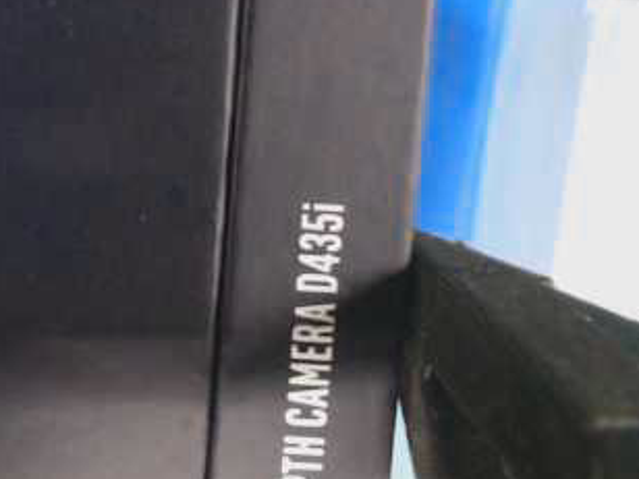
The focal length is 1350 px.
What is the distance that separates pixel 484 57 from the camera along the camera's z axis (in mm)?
413

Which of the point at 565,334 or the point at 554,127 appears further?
the point at 554,127

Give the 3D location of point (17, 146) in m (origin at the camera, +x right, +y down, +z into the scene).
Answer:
(-0.030, -0.009, 0.133)

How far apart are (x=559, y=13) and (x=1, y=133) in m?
0.221

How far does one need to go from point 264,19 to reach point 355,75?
0.43 inches

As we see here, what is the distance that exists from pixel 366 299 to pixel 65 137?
3.6cm

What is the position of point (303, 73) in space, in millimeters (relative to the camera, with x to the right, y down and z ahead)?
(-2, -17, 136)

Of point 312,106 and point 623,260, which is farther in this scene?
point 623,260

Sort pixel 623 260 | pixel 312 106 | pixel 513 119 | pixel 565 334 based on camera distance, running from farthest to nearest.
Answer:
1. pixel 513 119
2. pixel 623 260
3. pixel 312 106
4. pixel 565 334

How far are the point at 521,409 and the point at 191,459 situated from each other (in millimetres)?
47

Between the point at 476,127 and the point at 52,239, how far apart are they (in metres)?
0.292

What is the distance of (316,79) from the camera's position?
0.136 metres

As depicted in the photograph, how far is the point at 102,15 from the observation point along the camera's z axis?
0.132m

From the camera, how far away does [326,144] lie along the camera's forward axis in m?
0.138

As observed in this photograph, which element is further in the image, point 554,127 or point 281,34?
point 554,127

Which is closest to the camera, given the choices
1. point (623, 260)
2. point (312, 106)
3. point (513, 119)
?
point (312, 106)

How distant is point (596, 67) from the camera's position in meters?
0.282

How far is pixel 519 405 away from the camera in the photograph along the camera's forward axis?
10.9 centimetres

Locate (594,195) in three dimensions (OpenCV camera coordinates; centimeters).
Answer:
(5.7, -0.9, 28.7)

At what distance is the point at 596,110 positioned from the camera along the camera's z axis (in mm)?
284

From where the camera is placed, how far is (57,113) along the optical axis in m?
0.133

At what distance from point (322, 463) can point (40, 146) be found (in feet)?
0.153

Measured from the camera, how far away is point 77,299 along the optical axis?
13.7 centimetres
